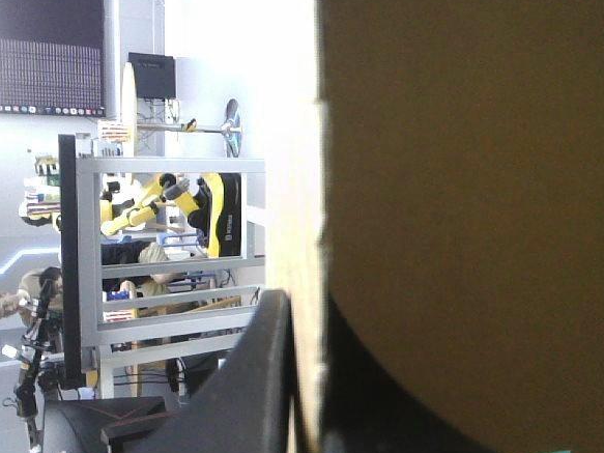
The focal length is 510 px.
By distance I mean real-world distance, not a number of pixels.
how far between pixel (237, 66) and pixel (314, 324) 327.3 centimeters
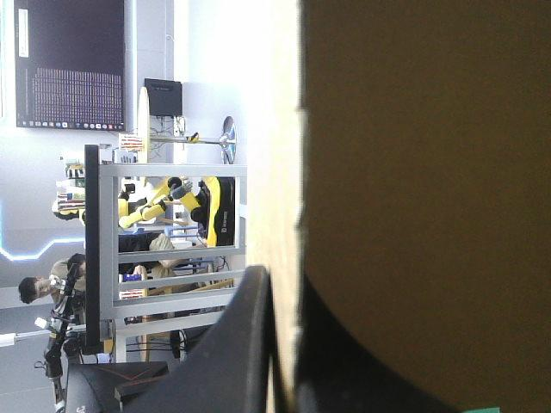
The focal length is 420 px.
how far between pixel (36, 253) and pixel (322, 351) 513.0 centimeters
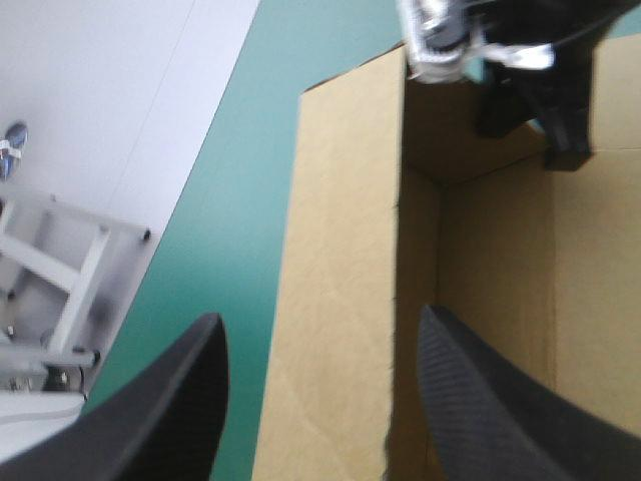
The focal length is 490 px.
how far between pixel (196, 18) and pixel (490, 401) 220.4 centimeters
